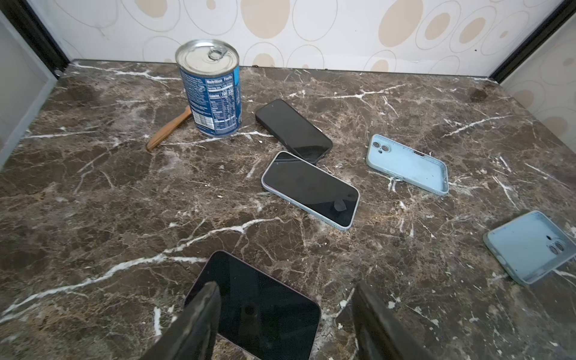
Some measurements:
1. If crop_x is updated from the wooden stick located at column 168, row 129's center x to the black phone located at column 293, row 129's center x, does the crop move toward the right or left?
(a) left
(b) right
b
2. If I crop a thin strip at a time from the left side, which of the pale-rimmed phone located at column 309, row 189 or the sealed can located at column 210, row 90 stays in the picture longer?
(a) the pale-rimmed phone
(b) the sealed can
a
3. Rotate the picture so its right edge becomes the top. Is the wooden stick located at column 168, row 129 now above or below the pale-rimmed phone located at column 309, row 189?
(a) above
(b) below
b
4. A time-of-flight sensor at the camera times light round trips. Which gives the shorter round trip: the black phone located at column 293, row 129 or the pink-rimmed phone located at column 264, row 290?
(a) the black phone
(b) the pink-rimmed phone
b
